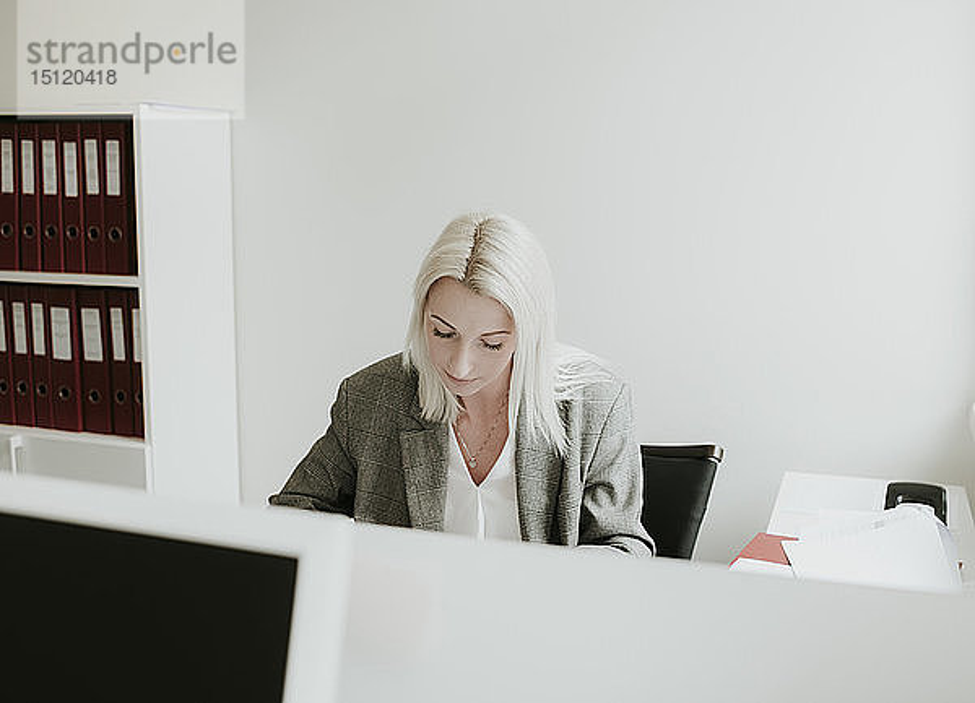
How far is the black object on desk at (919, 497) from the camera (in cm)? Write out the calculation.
Endpoints: (885, 490), (947, 506)
Real size ≈ 12.7 cm
Size in the image = √((947 − 885)² + (506 − 490)²) = 64 px
Focal length ≈ 1180 px
Distance = focal length × real size / size in the image = 1180 × 12.7 / 64 = 234.2 cm
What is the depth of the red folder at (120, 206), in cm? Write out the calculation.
Endpoints: (123, 122), (129, 274)
Real size ≈ 38.8 cm
Size in the image = √((129 − 123)² + (274 − 122)²) = 152 px
Distance = focal length × real size / size in the image = 1180 × 38.8 / 152 = 301.2 cm
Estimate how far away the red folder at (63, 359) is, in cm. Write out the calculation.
Endpoints: (64, 287), (67, 430)
Real size ≈ 38.1 cm
Size in the image = √((67 − 64)² + (430 − 287)²) = 143 px
Distance = focal length × real size / size in the image = 1180 × 38.1 / 143 = 314.4 cm
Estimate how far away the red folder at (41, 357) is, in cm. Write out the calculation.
Endpoints: (37, 286), (45, 428)
Real size ≈ 38.2 cm
Size in the image = √((45 − 37)² + (428 − 286)²) = 142 px
Distance = focal length × real size / size in the image = 1180 × 38.2 / 142 = 317.4 cm
